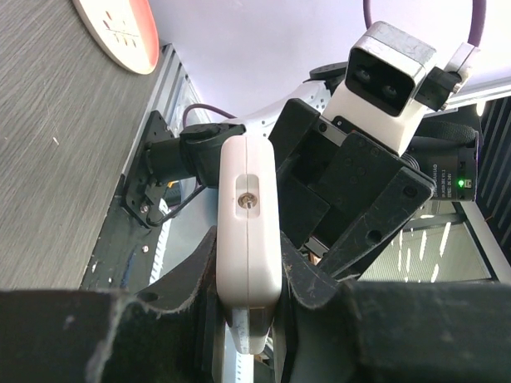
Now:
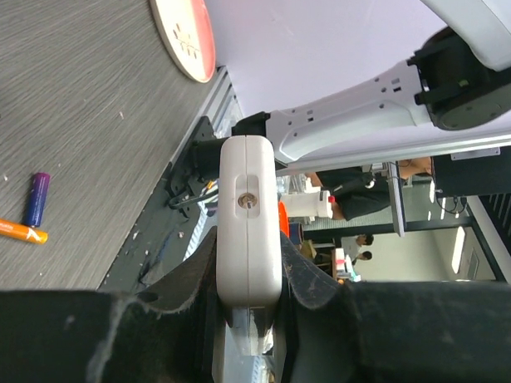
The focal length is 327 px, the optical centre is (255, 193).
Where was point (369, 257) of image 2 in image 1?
hidden
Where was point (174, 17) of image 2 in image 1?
[102, 4]
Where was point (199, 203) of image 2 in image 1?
[161, 208]
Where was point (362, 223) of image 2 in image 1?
hidden
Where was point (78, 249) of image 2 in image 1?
hidden
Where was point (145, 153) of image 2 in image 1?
[92, 174]
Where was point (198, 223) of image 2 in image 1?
[162, 228]
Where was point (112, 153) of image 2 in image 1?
[52, 188]
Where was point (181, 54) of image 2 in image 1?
[117, 47]
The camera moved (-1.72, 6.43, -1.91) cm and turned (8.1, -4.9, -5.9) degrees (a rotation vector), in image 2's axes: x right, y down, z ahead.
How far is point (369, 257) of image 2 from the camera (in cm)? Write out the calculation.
Match in image 1: hidden, so can't triangulate
Estimated depth ≈ 425.7 cm
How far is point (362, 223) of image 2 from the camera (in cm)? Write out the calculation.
Match in image 1: hidden, so can't triangulate
Estimated depth ≈ 415.9 cm
